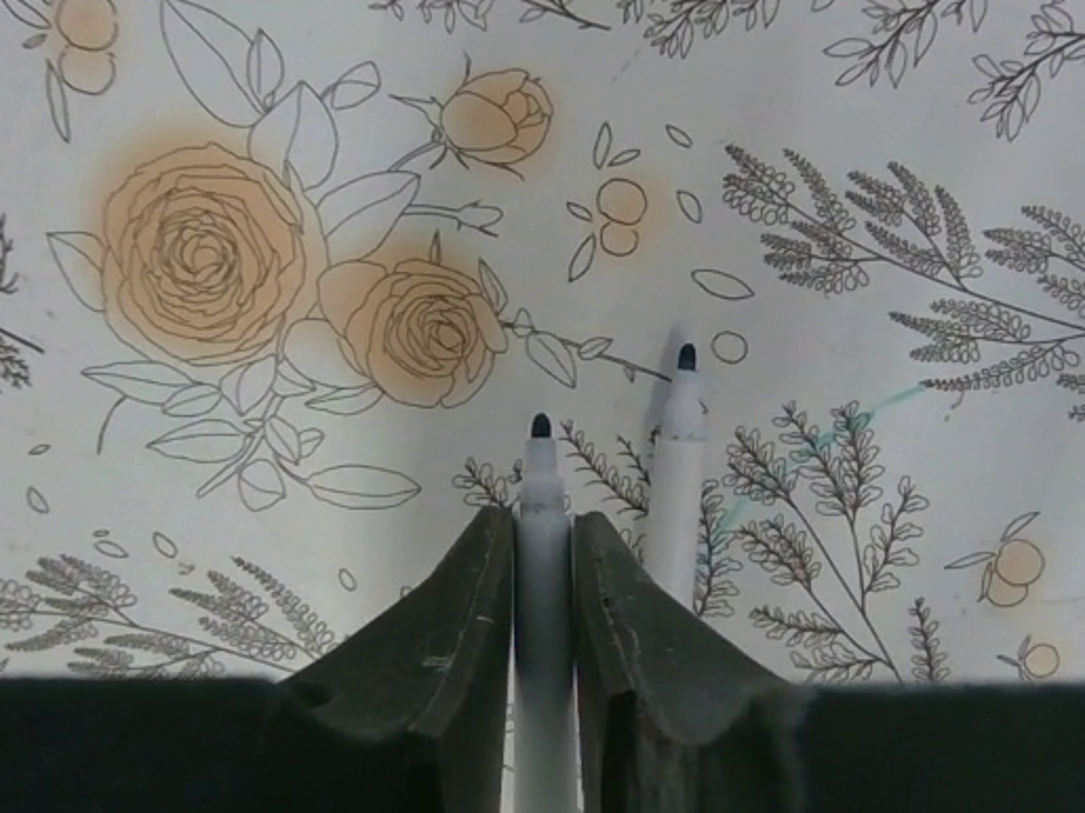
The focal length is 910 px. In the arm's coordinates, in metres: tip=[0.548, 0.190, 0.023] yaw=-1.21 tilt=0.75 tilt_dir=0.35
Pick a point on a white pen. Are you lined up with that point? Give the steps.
White pen: pixel (542, 527)
Going straight down, the gripper lands at: (543, 533)
Offset right in the picture ~ -0.001 m
Offset up in the picture ~ 0.004 m
Picture right, in the arm's axes = (cos(yaw), sin(yaw)) = (cos(-1.21), sin(-1.21)) = (0.353, -0.936)
Picture up, in the arm's axes = (-sin(yaw), cos(yaw)) = (0.936, 0.353)
Move = offset right * picture right + offset up * picture up = -0.001 * (0.353, -0.936) + 0.004 * (0.936, 0.353) = (0.003, 0.002) m
Goal = tip + move = (0.548, 0.190) + (0.003, 0.002) = (0.551, 0.192) m
Distance to move = sqrt(0.003**2 + 0.002**2) = 0.004 m
Lined up (within 0.02 m)? 0.004 < 0.02, so yes
